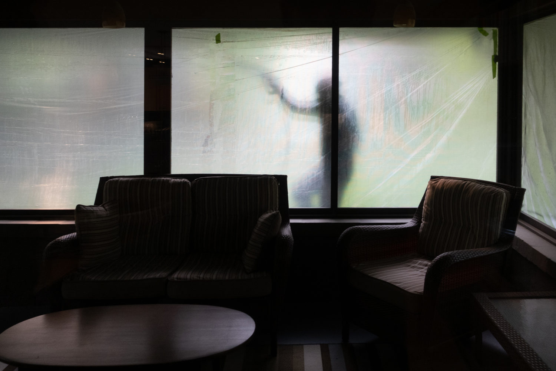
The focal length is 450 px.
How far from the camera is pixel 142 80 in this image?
3.26 m

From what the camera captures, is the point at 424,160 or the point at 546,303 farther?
the point at 424,160

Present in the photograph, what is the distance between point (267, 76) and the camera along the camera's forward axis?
3.29 meters

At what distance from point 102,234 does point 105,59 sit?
134 centimetres

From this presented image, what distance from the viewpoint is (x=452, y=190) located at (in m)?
2.75

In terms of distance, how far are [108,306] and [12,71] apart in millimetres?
2045

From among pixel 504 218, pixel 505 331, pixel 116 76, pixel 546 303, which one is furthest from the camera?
pixel 116 76

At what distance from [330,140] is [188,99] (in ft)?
3.55

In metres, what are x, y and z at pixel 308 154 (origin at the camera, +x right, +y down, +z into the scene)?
(0.23, -0.23, 3.36)

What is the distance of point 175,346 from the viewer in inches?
66.7

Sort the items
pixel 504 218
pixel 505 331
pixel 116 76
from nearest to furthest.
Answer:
pixel 505 331 → pixel 504 218 → pixel 116 76

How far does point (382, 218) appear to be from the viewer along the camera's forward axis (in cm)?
336

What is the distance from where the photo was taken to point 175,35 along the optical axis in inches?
128

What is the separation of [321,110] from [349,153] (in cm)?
38

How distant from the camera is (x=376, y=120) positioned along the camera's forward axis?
333 cm

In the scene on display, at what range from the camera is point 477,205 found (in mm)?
2572

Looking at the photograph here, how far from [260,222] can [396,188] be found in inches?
49.9

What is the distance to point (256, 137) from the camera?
3346mm

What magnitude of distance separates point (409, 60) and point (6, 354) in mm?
2959

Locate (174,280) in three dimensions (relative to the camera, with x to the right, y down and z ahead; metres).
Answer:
(-0.55, 0.50, 2.41)

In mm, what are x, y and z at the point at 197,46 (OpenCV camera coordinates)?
(-582, -1006, 3273)

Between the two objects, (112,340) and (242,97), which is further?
(242,97)

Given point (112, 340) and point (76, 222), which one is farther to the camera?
point (76, 222)
